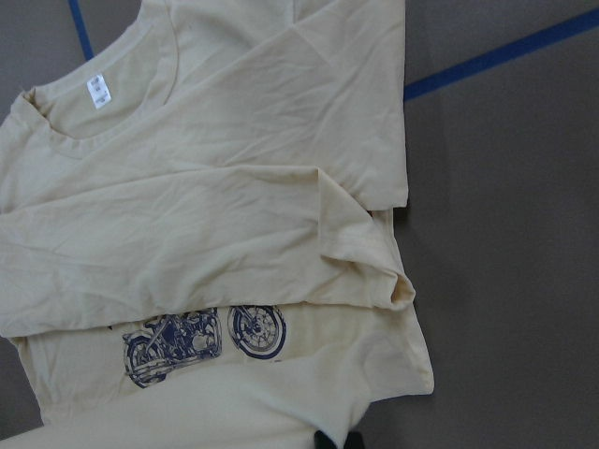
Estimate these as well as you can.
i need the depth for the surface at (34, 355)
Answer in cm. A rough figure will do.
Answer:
around 45 cm
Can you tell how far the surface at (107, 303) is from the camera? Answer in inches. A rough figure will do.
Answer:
around 16 in
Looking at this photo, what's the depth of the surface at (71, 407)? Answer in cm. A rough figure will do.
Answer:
around 44 cm
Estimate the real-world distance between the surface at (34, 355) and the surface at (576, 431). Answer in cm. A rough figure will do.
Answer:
around 49 cm
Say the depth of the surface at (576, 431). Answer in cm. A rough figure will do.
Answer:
around 28 cm
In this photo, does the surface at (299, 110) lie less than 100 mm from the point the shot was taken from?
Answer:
no
